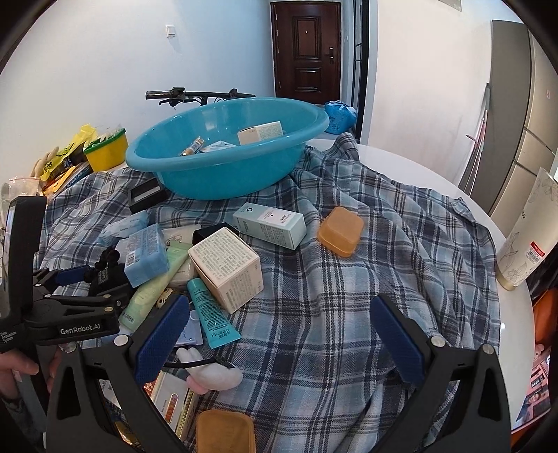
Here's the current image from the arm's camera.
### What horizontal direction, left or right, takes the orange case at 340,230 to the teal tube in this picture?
left

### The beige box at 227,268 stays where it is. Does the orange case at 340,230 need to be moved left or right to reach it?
left

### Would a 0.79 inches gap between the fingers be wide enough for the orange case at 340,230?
no

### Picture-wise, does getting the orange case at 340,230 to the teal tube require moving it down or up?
down

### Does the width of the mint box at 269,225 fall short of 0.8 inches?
no

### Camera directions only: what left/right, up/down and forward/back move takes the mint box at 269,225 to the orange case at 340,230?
right: 2.7 inches, down: 0.2 inches, back: 0.5 inches

